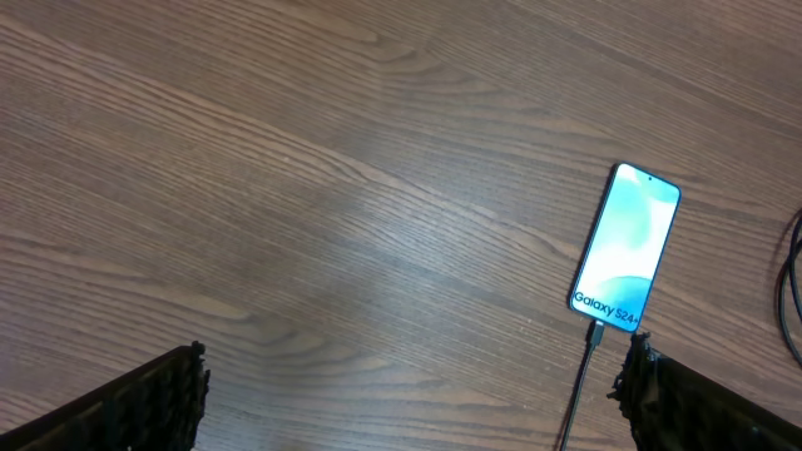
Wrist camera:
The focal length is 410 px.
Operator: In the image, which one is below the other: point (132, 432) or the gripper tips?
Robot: Point (132, 432).
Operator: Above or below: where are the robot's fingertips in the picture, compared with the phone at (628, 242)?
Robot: Below.
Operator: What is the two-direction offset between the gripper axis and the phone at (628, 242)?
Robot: 8.8 in right, then 4.6 in down.
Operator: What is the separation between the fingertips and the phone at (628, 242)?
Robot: ~14.9 in.
